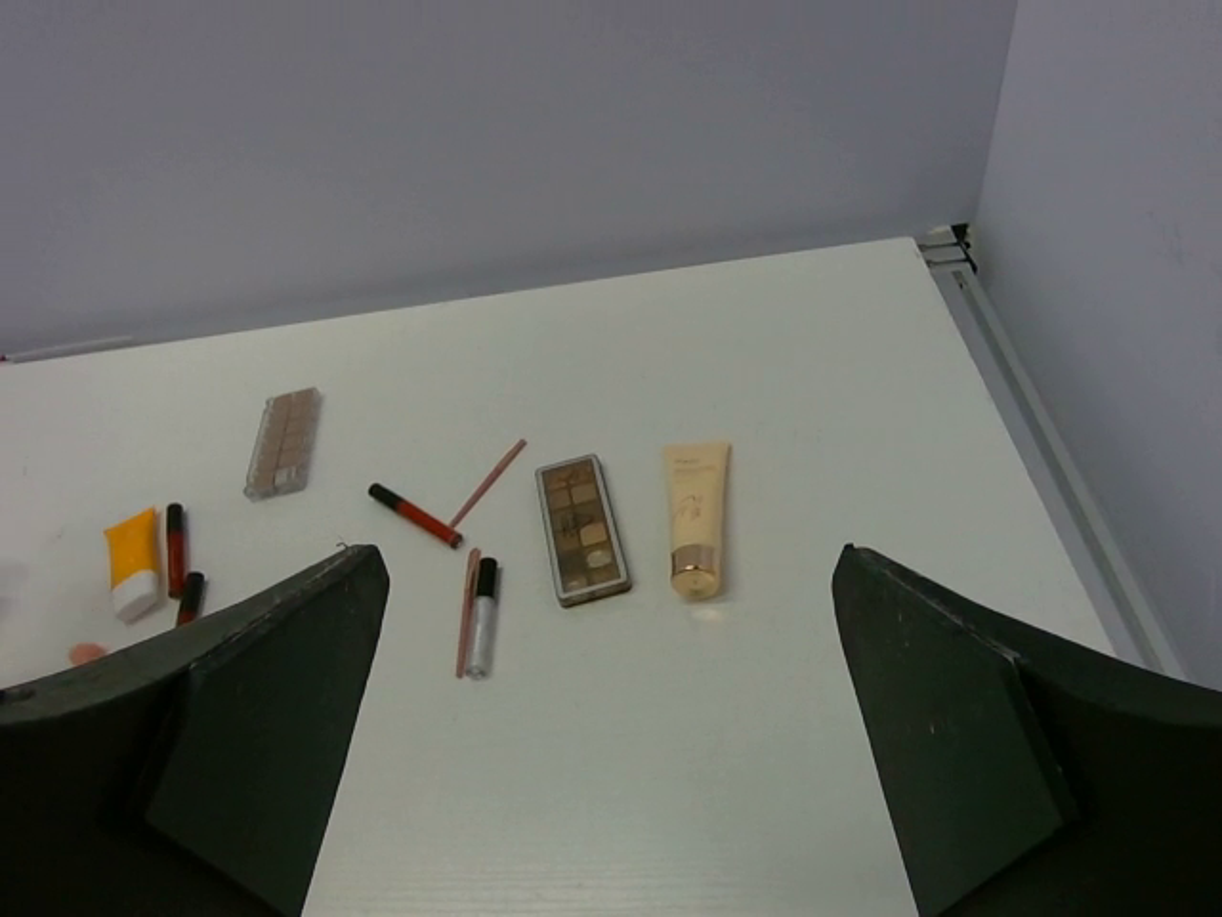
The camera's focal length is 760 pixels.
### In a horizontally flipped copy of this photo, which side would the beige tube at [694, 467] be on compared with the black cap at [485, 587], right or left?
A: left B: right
A

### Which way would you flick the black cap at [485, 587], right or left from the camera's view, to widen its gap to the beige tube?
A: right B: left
B

